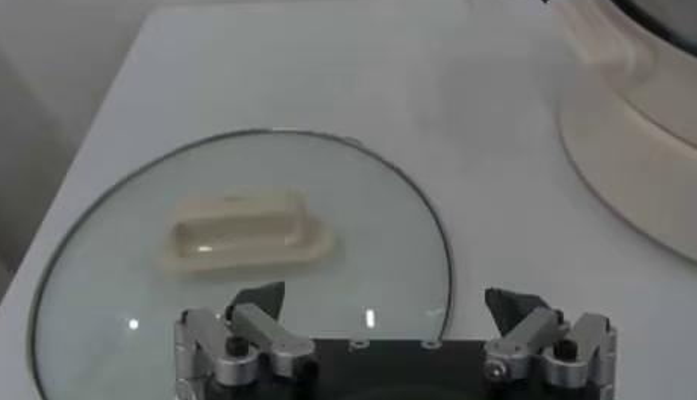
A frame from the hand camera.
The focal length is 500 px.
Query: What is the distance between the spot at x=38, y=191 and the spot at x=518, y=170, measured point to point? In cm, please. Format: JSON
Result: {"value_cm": 78.1}
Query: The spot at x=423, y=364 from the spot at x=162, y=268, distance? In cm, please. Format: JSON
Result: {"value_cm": 22.2}
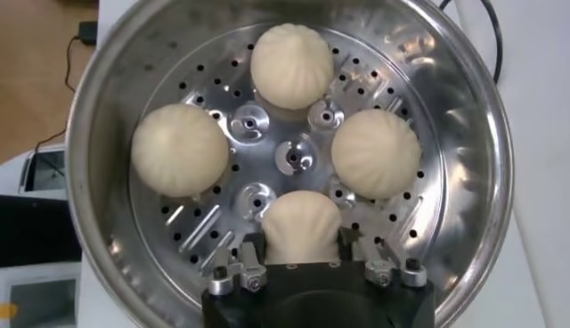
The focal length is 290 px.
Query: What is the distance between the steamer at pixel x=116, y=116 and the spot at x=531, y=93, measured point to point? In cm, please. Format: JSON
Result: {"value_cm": 54.8}
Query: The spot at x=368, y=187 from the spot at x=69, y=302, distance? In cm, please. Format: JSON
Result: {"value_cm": 94.0}
